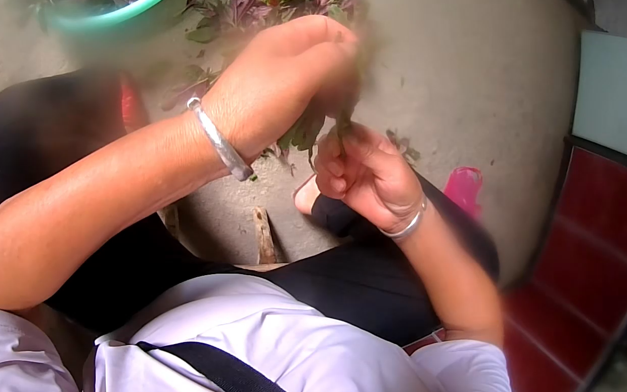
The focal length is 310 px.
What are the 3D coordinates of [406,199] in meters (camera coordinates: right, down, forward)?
(0.085, 0.004, 0.275)

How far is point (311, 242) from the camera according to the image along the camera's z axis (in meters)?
0.782

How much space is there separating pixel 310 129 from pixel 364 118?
1.831ft

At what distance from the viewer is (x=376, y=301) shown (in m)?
0.420

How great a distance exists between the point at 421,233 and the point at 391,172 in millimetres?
85

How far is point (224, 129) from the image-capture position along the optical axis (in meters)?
0.151

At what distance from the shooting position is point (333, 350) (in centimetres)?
21.0

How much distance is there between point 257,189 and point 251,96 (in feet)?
1.758

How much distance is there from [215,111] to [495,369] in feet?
1.108

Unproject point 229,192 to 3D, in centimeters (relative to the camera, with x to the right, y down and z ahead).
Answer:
(-18.1, -0.8, 65.2)

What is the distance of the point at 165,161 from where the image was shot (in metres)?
0.146

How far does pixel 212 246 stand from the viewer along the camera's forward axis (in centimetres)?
69.3

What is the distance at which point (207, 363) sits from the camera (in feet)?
0.580

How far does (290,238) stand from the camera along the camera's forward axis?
758 millimetres

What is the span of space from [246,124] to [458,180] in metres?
0.857

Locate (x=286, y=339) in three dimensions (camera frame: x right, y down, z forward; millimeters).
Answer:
(-20, 110, 221)

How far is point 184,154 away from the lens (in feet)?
0.489
